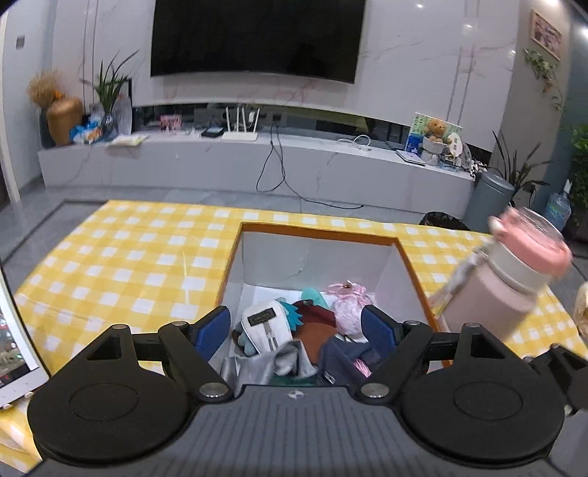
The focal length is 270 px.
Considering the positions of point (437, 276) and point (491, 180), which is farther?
point (491, 180)

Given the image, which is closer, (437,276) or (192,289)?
(192,289)

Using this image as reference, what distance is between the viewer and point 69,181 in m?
1.445

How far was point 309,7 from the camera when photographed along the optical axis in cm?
106.5

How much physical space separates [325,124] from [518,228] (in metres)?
1.593

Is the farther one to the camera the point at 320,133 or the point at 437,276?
the point at 320,133

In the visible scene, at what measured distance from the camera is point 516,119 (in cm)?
141.9

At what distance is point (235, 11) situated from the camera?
106.7 centimetres

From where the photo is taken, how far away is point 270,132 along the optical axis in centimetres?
156.3

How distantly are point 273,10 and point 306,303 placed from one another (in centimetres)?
150.4

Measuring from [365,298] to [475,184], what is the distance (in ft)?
5.049

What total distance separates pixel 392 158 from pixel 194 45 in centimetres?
132.0

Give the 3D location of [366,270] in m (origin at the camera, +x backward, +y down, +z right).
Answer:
(-0.398, 0.040, 0.103)

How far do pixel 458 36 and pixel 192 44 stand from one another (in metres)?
1.625

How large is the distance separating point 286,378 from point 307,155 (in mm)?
1333

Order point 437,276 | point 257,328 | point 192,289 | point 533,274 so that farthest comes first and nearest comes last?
point 437,276 > point 192,289 > point 257,328 > point 533,274

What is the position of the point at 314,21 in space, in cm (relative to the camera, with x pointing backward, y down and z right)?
(-111.6, -118.0, 9.4)

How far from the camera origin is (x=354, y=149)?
4.943ft

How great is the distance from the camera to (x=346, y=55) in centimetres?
123.5

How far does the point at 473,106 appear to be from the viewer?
1.427 metres

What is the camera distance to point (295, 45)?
120.7cm

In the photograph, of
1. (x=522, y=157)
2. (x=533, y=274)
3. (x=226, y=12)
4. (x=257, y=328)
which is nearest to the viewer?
(x=533, y=274)

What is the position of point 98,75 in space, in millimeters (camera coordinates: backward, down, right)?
(-1242, -1137, -1344)
